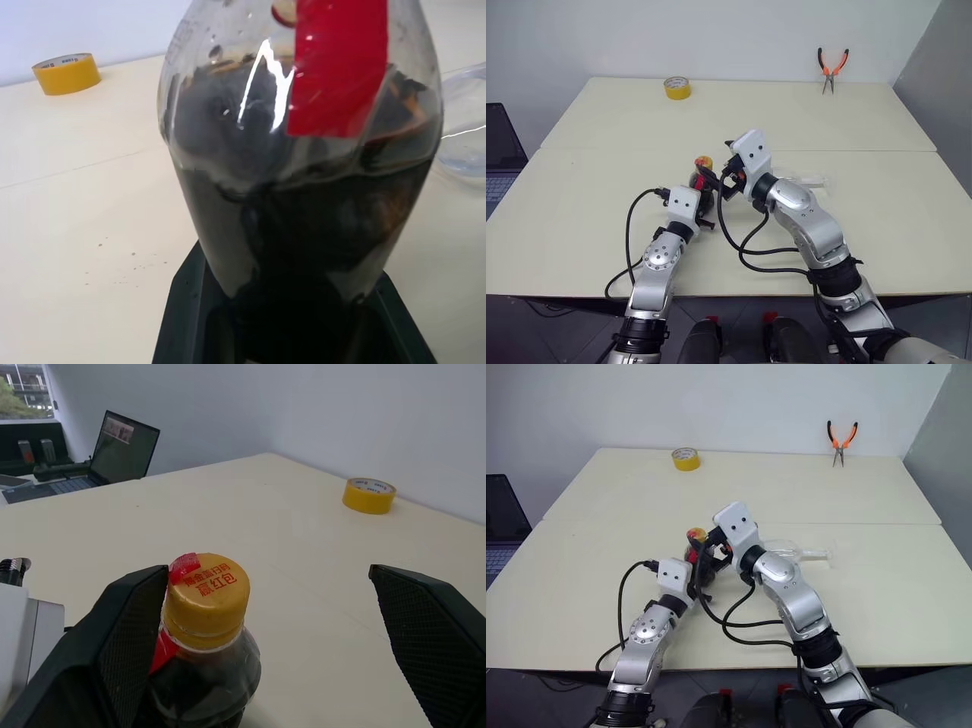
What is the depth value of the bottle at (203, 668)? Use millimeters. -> The depth is 105 mm.
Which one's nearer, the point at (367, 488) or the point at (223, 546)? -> Should be the point at (223, 546).
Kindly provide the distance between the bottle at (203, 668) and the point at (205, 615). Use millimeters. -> 23 mm
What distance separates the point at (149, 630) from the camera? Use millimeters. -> It's about 82 mm away.
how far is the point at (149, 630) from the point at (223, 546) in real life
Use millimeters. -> The distance is about 334 mm.
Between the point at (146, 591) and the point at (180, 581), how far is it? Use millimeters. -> Just about 15 mm.
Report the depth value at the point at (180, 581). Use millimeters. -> Maybe 94 mm.
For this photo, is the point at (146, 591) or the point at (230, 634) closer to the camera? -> Looks like the point at (146, 591).
